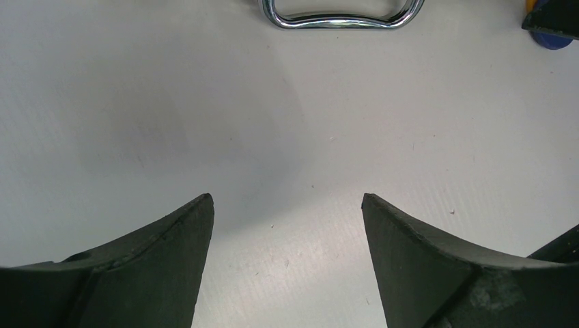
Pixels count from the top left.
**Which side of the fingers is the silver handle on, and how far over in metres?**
right by 0.019 m

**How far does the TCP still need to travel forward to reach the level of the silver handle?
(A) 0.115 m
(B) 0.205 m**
(A) 0.115 m

